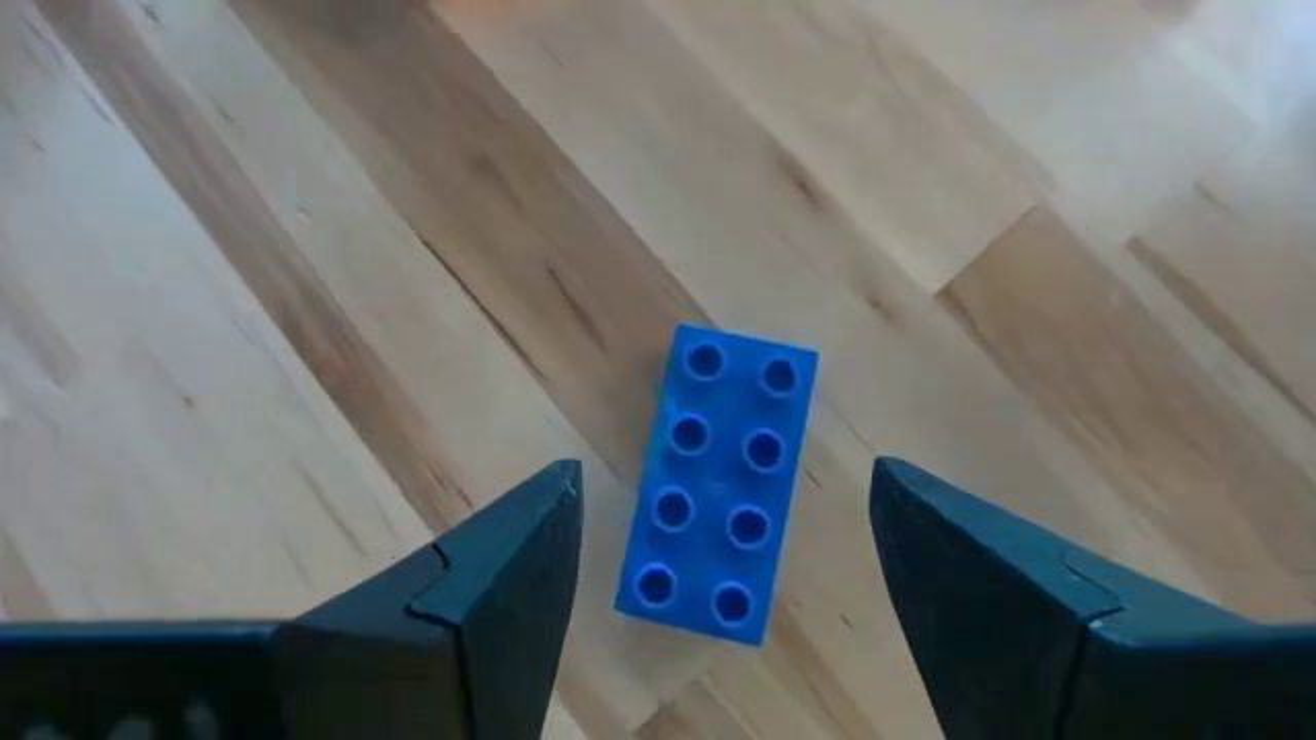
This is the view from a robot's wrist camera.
- How far away does the blue block near x=718, y=484 sit from the point where this was shot? Round it. Tell me briefly.
- The blue block near x=718, y=484 sits about 14 centimetres away.
- how wide would u say the blue block near x=718, y=484 is
Round it. Tell me briefly.
- My estimate is 3 centimetres.
- Determine the length of the blue block near x=718, y=484. Round it. Tell me briefly.
- Around 6 centimetres long.
